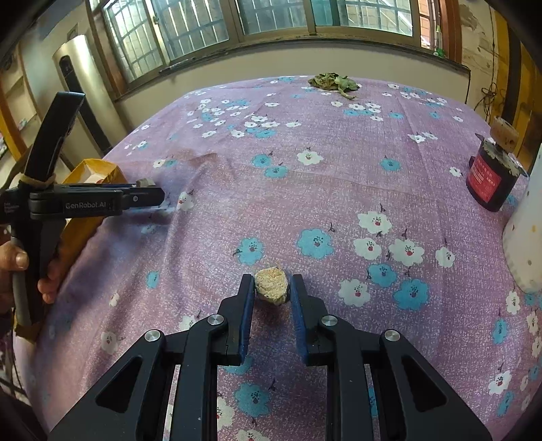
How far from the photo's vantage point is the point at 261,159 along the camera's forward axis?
22.0cm

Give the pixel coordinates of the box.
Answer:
(91,169)

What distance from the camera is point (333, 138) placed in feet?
0.74

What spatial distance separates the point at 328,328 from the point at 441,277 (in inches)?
4.14

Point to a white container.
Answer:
(524,237)

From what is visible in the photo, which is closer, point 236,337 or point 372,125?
point 236,337

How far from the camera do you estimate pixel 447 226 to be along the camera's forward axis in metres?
0.13

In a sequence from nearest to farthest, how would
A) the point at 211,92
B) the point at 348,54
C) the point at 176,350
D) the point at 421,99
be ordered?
the point at 176,350, the point at 421,99, the point at 211,92, the point at 348,54

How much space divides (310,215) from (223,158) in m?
0.13

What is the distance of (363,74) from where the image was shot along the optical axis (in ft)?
2.64

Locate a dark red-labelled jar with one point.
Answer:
(491, 176)

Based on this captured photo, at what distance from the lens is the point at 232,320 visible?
0.251 feet

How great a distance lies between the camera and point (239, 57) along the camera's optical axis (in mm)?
933

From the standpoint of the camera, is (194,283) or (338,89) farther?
(338,89)

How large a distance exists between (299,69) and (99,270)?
1.23 m

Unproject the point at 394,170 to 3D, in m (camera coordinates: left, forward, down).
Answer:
(-0.126, 0.176, -0.055)

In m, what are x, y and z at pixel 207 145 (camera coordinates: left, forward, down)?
(0.087, 0.268, -0.113)

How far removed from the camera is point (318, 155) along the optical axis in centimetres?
20.8

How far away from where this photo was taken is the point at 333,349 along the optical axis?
0.200 ft

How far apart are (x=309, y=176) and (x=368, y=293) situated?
0.12m
